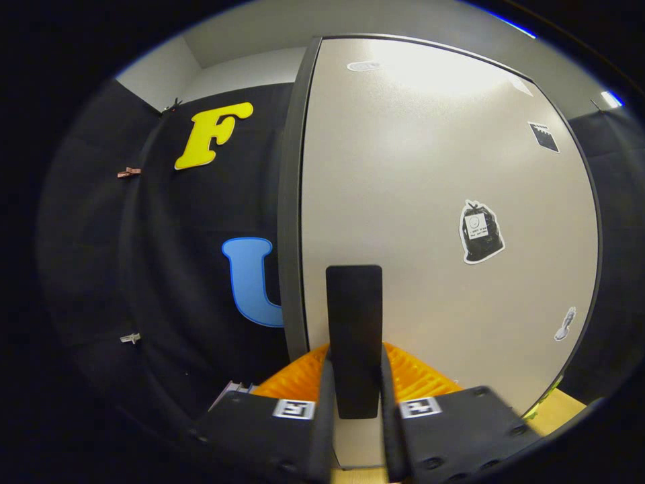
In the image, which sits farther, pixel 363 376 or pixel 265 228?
pixel 265 228

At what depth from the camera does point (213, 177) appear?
0.593 metres

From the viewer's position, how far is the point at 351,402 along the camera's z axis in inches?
4.07

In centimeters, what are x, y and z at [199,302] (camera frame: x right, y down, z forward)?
(-39.1, 20.7, 58.7)

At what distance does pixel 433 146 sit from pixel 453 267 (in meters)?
0.108

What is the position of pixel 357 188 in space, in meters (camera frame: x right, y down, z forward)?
(0.023, -0.042, 0.147)

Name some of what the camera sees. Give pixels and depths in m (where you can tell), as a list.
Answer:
- black bag-shaped sticker (481, 232): 0.134 m
- dark sticker (543, 136)
- shoe cabinet door (446, 168): 0.138 m
- flat black handle (354, 316): 0.109 m
- small pale sticker (566, 325)

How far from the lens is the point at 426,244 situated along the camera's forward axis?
0.139m

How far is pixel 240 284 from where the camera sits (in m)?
0.604

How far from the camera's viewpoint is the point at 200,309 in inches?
23.02

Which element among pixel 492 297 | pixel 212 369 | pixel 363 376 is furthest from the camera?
pixel 212 369

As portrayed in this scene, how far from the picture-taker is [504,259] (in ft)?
0.430

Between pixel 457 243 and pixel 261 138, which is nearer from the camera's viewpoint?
pixel 457 243

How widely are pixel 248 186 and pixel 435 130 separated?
0.556m

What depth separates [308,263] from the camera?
0.149 meters

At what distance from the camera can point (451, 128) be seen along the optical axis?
0.450 ft

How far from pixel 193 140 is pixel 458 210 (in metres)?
0.807

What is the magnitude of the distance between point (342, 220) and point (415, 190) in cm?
5.7
